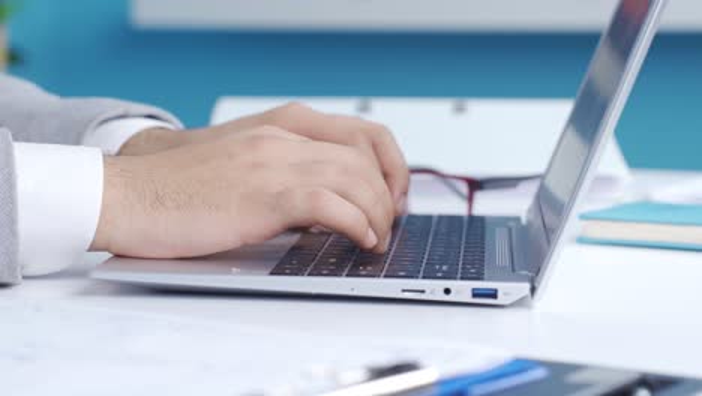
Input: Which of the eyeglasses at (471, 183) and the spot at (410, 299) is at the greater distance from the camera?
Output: The eyeglasses at (471, 183)
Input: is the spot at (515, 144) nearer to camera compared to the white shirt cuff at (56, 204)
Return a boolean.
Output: False
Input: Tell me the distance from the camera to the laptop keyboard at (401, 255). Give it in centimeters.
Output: 100cm
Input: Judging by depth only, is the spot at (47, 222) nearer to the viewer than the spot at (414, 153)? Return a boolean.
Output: True
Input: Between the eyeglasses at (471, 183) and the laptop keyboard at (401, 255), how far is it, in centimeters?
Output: 27cm
